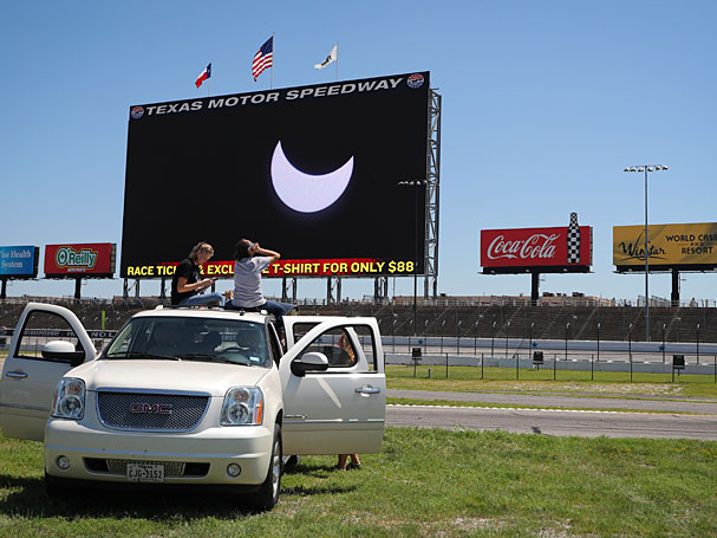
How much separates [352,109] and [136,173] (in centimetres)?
1992

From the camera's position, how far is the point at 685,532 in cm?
630

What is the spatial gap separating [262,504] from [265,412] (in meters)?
0.80

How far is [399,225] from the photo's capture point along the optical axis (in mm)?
56218

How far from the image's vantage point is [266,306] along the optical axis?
8.58 meters

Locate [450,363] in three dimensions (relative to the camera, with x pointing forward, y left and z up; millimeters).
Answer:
(42808, -5112, -5245)

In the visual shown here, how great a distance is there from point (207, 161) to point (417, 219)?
19258 millimetres

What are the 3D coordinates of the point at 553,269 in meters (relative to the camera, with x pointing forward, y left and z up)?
(74.00, -18.68, 0.00)

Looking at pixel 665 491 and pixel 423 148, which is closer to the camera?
pixel 665 491

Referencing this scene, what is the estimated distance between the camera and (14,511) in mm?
6232

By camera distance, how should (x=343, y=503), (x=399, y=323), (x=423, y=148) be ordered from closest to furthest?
(x=343, y=503) → (x=423, y=148) → (x=399, y=323)

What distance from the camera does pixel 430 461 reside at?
31.0 feet

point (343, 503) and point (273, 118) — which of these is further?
point (273, 118)

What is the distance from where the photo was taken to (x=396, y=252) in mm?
55904

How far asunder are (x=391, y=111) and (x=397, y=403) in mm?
42090

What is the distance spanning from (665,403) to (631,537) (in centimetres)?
1752

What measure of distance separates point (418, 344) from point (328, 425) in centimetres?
5020

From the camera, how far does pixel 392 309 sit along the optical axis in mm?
70788

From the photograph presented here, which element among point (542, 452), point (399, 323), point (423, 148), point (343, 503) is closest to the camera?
point (343, 503)

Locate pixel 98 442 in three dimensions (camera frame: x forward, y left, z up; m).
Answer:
(6.00, 2.03, -1.36)

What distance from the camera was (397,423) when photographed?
14.4m

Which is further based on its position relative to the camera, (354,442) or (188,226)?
(188,226)

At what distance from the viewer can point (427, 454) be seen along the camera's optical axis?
10027 mm
